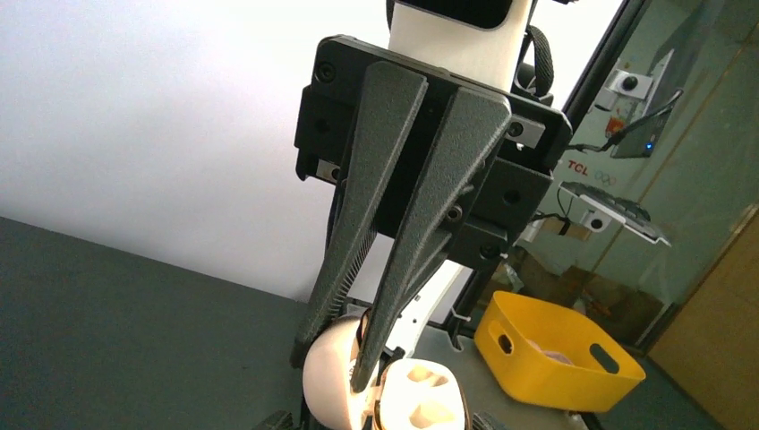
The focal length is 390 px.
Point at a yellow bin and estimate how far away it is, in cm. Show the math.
Position in the image: (567, 391)
Opposite edges: (476, 334), (638, 383)
Size in pixels = sqrt((638 - 476)**2 + (383 - 334)**2) = 169 px
Actual size ~ 31.5 cm
Distance = focal length * actual size / size in pixels = 390 * 31.5 / 169 = 72.7 cm
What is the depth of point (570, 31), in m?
0.648
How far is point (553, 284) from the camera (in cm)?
304.6
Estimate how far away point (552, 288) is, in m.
3.055
